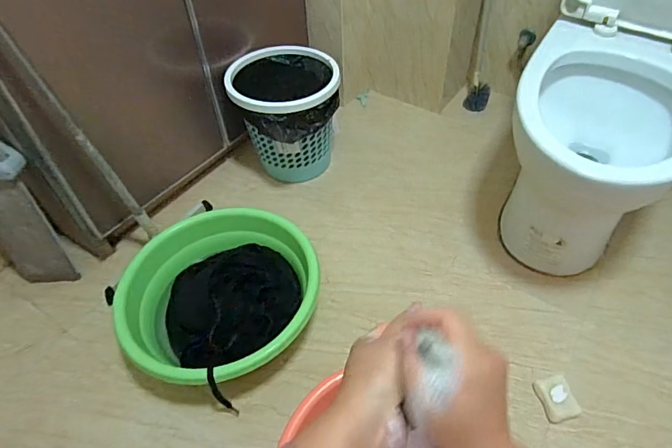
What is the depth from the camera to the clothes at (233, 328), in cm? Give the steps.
Opposite edges: (262, 245), (189, 369)
Actual size across the view ≈ 27.6 cm
Apparent size = √((262 − 189)² + (369 − 245)²) = 144 px
Focal length ≈ 440 px
Distance from the camera = focal length × actual size ÷ apparent size = 440 × 27.6 ÷ 144 = 84.3 cm
